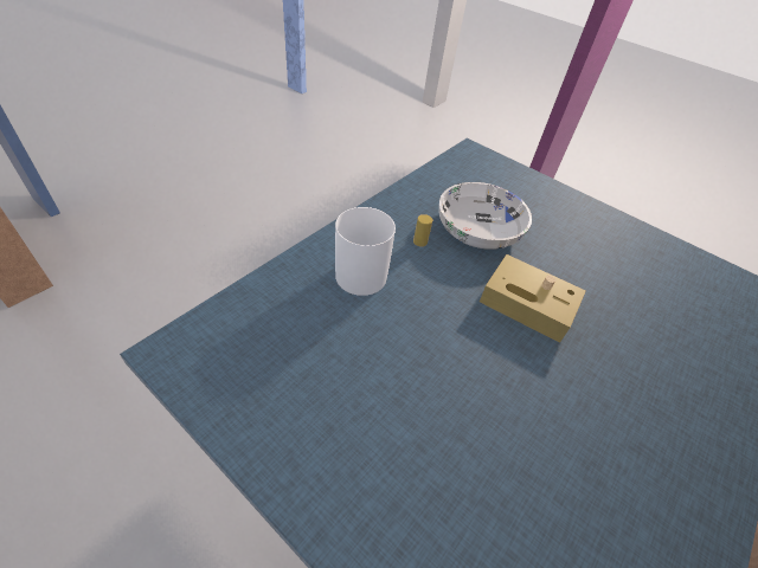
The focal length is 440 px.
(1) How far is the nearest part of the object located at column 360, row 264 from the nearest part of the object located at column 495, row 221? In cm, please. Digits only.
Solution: 14.2
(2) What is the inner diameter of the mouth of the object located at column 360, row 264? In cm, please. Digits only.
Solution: 9.1
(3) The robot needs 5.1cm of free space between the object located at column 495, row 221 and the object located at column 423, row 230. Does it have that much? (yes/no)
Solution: no
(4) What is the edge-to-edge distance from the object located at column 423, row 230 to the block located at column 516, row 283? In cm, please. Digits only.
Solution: 14.1
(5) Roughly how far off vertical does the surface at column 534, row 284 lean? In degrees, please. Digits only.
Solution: 90
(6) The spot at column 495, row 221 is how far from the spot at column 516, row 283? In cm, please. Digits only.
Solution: 21.1
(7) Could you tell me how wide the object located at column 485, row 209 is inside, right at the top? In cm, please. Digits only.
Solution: 16.9
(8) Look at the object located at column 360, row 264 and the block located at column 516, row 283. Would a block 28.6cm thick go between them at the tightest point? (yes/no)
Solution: no
